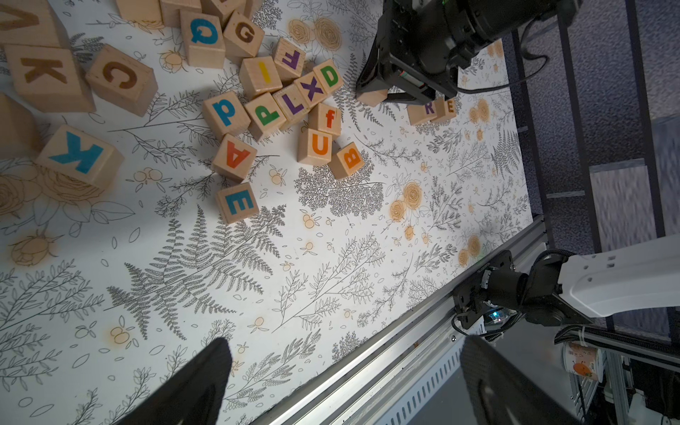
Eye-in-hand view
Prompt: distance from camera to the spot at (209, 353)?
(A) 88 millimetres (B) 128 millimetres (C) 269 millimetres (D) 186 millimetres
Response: A

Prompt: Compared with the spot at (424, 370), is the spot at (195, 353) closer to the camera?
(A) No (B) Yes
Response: B

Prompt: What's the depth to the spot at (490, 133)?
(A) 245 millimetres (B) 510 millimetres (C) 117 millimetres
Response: B

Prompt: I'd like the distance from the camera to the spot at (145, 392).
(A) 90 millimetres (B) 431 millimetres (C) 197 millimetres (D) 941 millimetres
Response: C

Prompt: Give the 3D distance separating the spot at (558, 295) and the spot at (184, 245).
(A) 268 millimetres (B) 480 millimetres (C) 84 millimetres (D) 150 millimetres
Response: B

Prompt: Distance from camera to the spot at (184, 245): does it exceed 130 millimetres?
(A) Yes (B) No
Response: A

